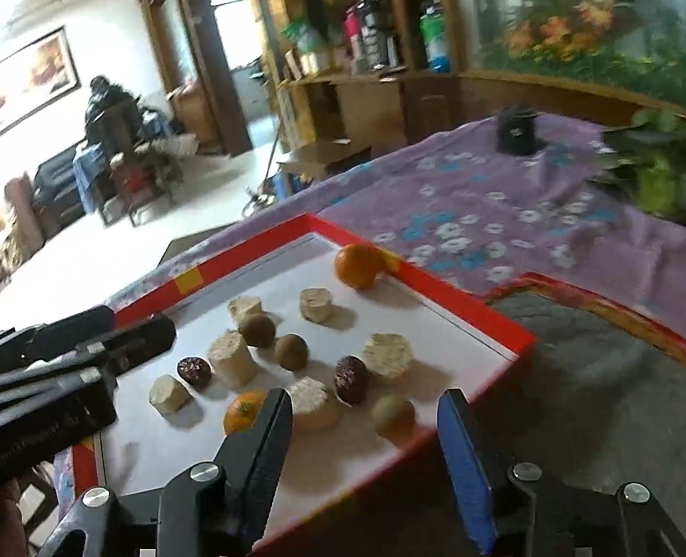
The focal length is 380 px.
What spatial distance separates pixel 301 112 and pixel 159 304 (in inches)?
81.07

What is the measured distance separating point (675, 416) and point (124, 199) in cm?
355.5

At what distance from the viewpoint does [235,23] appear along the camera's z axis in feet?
11.379

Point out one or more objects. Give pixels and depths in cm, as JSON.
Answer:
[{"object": "purple flowered cloth", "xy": [540, 210], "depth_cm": 35.2}, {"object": "brown fruit", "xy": [393, 413], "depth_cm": 17.6}, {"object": "red-rimmed white tray", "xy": [478, 321], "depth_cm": 22.3}, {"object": "leafy plant", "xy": [663, 168], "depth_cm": 26.8}]

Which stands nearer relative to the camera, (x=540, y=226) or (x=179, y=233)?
(x=540, y=226)

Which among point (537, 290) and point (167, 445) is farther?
point (537, 290)

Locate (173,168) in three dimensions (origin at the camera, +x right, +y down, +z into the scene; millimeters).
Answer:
(-1667, -1092, 3366)

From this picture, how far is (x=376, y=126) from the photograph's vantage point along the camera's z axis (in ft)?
5.343

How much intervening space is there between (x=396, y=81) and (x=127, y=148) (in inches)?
88.76

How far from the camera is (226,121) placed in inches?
137.96

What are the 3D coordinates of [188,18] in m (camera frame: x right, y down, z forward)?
(-1.486, -2.497, 2.780)

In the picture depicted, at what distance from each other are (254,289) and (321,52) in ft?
6.249

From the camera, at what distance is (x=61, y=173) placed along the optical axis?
331.9 cm

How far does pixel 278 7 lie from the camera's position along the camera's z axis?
68.18 inches

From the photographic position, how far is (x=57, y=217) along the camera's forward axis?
10.802 ft

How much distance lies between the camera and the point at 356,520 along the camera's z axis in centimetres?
15.3

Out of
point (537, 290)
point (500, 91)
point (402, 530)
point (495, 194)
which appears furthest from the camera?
point (500, 91)

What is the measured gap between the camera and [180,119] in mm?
3964
